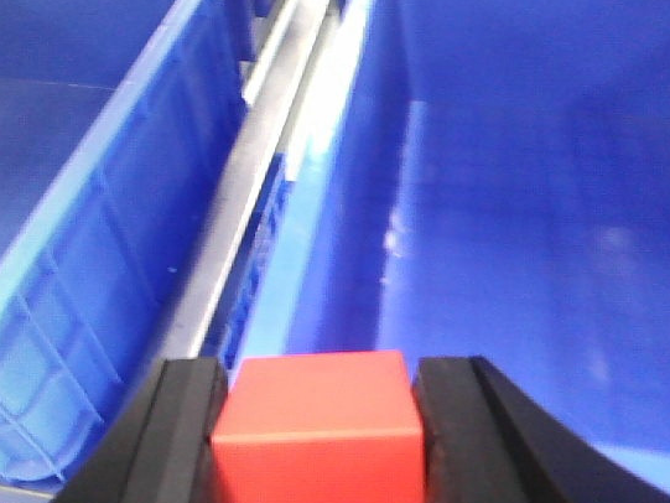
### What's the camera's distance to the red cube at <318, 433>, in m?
Roughly 0.090 m from the viewpoint.

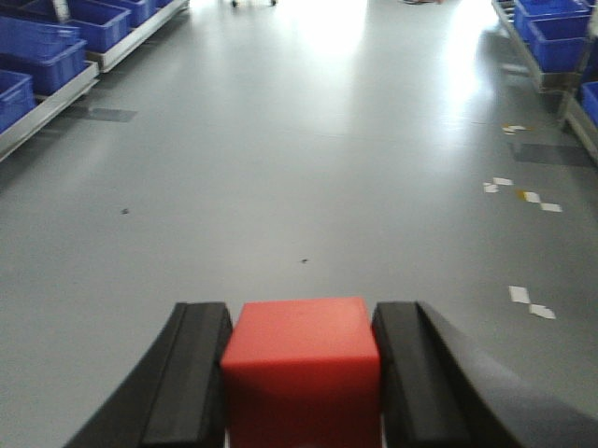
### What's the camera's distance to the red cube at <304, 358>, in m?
Roughly 0.099 m from the viewpoint.

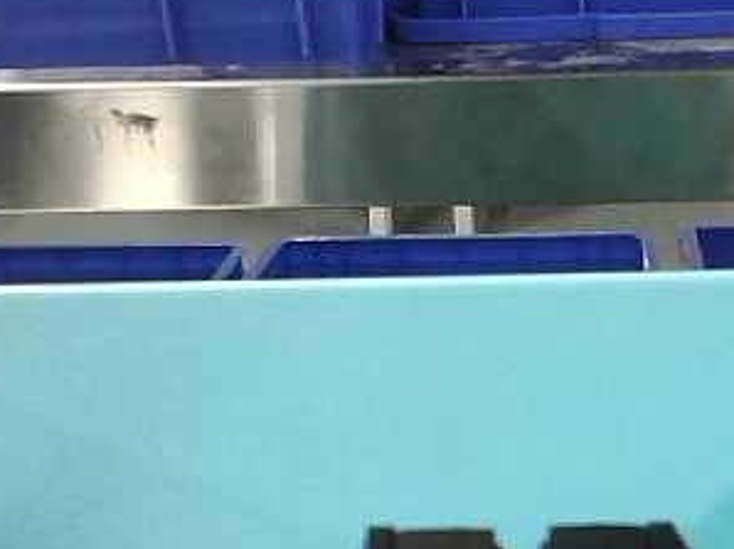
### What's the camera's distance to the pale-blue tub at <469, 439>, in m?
Roughly 0.328 m from the viewpoint.

